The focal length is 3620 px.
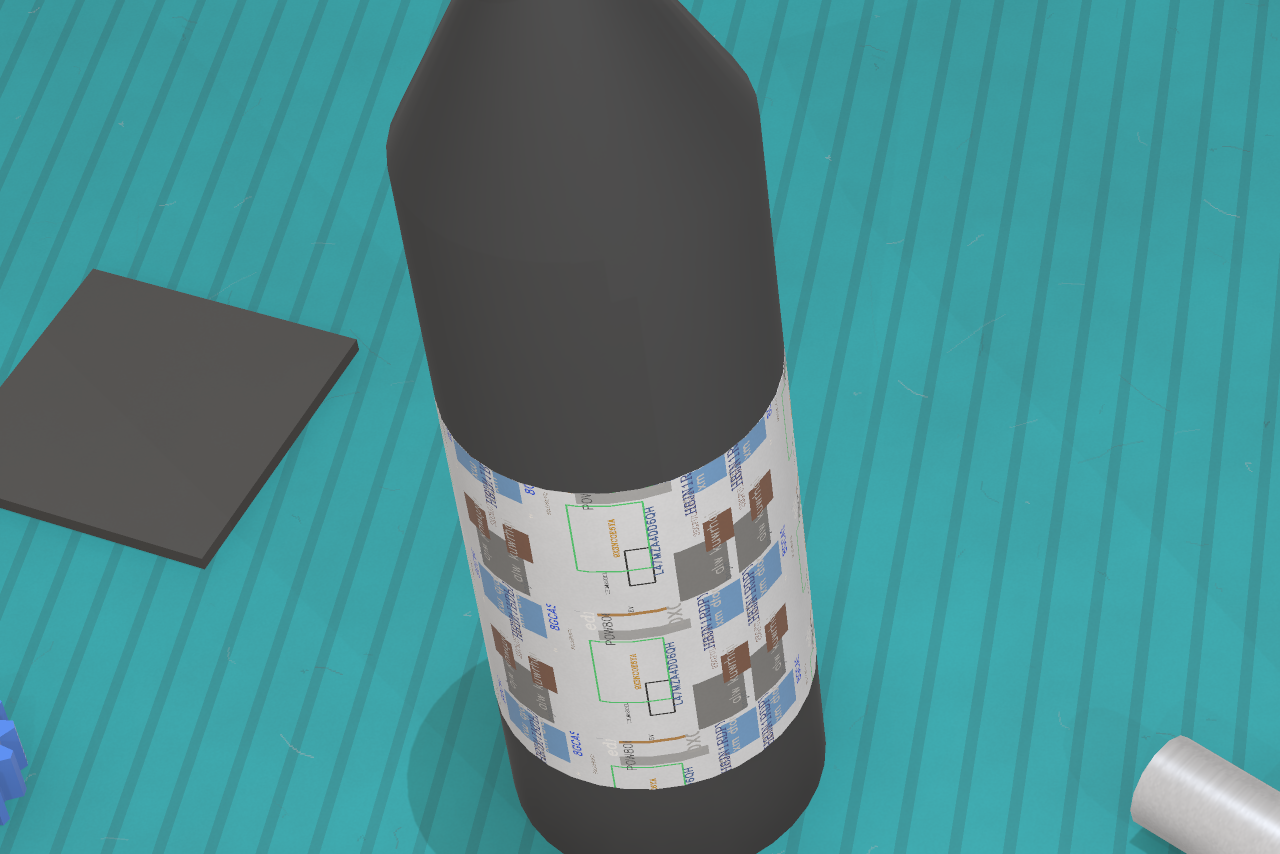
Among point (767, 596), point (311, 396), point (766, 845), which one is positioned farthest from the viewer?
point (311, 396)

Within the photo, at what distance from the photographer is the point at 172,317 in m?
1.151

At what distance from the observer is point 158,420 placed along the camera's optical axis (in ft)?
3.673

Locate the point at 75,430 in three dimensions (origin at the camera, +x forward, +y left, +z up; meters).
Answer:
(1.120, 0.174, -0.001)

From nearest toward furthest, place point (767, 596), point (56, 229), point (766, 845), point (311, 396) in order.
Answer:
1. point (767, 596)
2. point (766, 845)
3. point (311, 396)
4. point (56, 229)

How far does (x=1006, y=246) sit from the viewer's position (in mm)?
1141

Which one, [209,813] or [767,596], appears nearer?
[767,596]

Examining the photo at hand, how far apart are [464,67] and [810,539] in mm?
290

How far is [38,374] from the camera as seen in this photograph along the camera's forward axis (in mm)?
1139

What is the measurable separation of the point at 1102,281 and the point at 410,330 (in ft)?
0.712

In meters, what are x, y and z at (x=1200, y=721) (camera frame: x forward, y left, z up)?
(1.002, -0.155, -0.081)

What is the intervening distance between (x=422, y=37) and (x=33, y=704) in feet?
0.999

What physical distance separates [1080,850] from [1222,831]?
1.76 inches

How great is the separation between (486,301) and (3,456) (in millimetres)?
327

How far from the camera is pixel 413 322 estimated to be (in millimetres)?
1145

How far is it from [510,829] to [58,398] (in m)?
0.229

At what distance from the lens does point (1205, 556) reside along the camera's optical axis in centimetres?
104.4

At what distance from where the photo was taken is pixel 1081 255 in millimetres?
1135

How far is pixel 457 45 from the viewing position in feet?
2.672

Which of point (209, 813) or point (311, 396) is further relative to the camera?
point (311, 396)

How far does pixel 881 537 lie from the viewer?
41.79 inches

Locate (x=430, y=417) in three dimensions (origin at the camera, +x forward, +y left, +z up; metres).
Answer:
(1.115, 0.064, 0.003)
